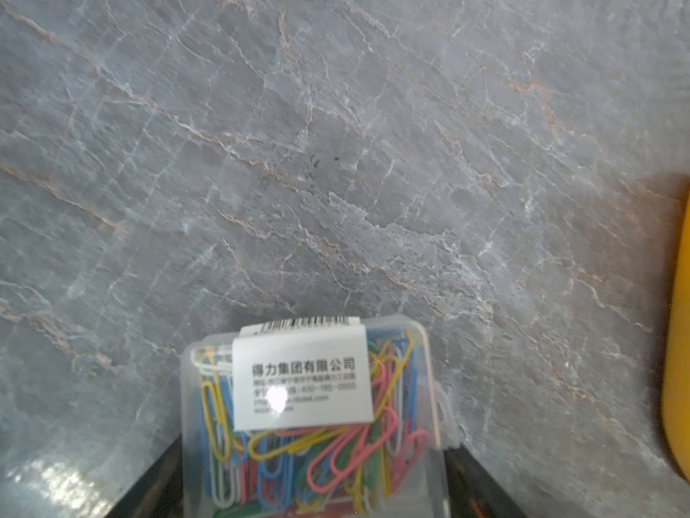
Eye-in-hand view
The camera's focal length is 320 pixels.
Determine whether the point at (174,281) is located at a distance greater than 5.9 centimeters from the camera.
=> Yes.
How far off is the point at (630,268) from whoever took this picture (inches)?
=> 8.0 inches.
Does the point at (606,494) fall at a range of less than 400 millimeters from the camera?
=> Yes.
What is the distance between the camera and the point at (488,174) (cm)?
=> 18.1 centimeters.
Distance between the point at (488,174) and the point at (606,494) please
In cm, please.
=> 15.7 centimeters.
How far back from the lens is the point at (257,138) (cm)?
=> 13.8 centimeters.
